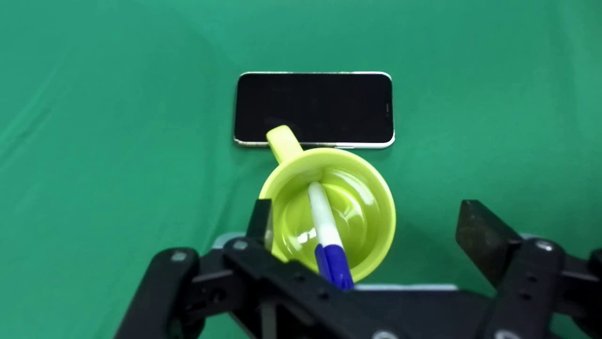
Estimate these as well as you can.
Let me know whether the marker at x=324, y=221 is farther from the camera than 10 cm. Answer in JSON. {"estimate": true}
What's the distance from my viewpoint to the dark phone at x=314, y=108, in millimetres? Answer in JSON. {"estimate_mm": 321}
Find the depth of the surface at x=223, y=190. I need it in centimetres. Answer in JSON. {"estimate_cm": 31.1}
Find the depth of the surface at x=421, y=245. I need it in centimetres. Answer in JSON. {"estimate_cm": 29.3}
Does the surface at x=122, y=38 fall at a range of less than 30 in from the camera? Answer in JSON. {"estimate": true}
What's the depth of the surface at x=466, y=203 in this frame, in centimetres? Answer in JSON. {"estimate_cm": 15.4}
